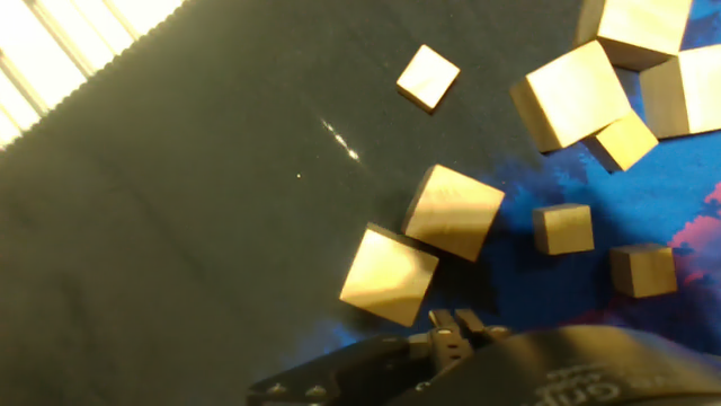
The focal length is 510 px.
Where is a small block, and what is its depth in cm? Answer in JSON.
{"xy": [391, 268], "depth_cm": 32.3}
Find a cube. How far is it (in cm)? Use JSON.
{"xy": [637, 27], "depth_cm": 31.0}
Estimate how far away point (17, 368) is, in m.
0.38
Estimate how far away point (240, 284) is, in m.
0.37
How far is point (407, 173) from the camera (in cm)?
36.8
